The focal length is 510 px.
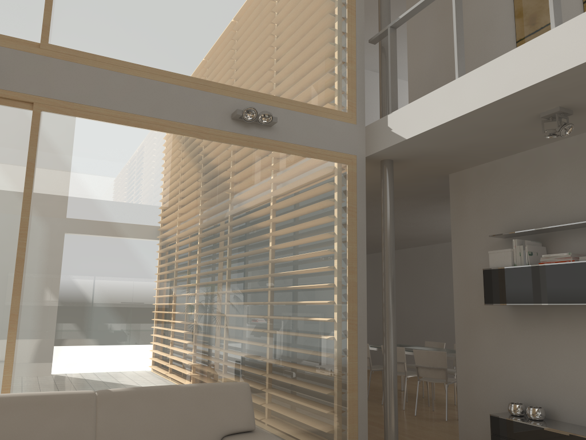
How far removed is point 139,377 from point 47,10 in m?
2.68

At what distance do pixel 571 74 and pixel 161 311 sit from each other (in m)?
3.11

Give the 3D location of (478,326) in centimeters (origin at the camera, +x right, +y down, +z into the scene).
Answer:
(174, 100, 477)

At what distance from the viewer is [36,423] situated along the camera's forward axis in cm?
247

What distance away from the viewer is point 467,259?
4.96 metres

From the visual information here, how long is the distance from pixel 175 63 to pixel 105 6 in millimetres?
638

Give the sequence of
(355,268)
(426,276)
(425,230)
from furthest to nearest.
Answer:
(426,276), (425,230), (355,268)

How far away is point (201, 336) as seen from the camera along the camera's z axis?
3782 mm

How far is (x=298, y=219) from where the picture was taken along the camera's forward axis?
14.2 ft

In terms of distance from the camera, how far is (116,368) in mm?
3474

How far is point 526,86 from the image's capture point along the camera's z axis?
3236mm

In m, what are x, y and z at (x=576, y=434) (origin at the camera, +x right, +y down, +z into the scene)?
(1.98, 1.50, 3.55)

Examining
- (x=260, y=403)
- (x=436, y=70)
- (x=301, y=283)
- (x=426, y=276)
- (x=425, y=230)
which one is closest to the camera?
(x=260, y=403)

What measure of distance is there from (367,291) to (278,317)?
887cm

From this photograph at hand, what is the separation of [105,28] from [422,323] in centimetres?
897

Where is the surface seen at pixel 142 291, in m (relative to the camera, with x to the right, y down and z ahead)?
(-1.08, 0.51, 3.63)

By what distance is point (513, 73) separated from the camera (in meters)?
3.34

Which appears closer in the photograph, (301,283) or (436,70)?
(301,283)

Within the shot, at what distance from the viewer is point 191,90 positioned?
4032 millimetres

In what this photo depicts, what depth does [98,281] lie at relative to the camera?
3502 millimetres

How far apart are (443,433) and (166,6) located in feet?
16.4

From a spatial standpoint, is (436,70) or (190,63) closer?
(190,63)
